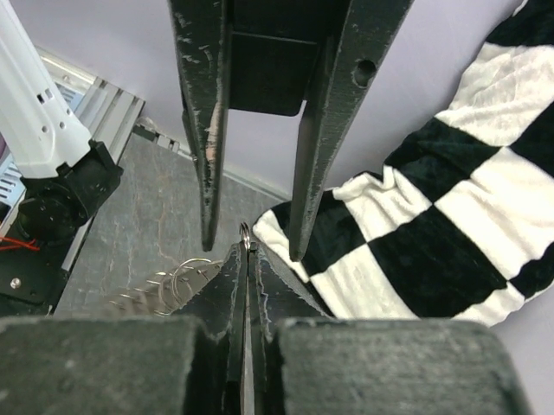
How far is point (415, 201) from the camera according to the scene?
58.8 cm

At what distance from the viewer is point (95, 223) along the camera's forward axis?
49.8cm

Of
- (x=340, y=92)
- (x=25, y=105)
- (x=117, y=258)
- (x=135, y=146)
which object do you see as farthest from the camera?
(x=135, y=146)

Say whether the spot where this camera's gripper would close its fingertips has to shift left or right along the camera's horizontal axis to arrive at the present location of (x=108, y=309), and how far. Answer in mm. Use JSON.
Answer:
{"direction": "left", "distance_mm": 197}

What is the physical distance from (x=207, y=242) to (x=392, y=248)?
0.485 metres

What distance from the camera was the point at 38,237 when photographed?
1.367 feet

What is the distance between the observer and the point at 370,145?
74.7 centimetres

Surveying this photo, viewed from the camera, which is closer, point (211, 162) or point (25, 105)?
point (211, 162)

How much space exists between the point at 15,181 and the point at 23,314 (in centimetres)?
17.8

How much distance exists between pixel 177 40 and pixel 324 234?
0.555 m

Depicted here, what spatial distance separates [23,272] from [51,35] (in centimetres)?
41.1

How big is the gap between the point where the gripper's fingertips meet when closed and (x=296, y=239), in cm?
2.3

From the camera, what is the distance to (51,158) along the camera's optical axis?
13.18 inches

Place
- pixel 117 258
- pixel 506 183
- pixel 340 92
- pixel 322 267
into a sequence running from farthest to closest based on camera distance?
pixel 322 267, pixel 506 183, pixel 117 258, pixel 340 92

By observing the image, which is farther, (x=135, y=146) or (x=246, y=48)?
(x=135, y=146)

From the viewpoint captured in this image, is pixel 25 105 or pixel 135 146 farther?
pixel 135 146

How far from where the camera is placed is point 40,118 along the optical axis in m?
0.321

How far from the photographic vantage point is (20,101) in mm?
304

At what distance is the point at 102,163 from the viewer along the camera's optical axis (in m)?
0.388

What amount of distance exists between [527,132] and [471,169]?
0.083 metres

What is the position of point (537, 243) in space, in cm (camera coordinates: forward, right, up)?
(55.3, 36.9, -5.1)

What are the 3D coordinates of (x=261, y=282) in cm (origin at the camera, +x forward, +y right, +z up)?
(10.0, -0.4, -2.0)

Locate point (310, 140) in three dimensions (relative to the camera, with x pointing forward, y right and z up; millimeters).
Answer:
(151, 13, 27)

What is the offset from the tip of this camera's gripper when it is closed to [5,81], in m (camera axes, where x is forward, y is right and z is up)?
(0.142, -0.212, 0.121)

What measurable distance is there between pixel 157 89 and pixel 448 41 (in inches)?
19.17

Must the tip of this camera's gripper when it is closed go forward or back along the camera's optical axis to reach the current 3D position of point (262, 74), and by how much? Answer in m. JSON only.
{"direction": "forward", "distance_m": 0.024}

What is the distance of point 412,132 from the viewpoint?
2.161 feet
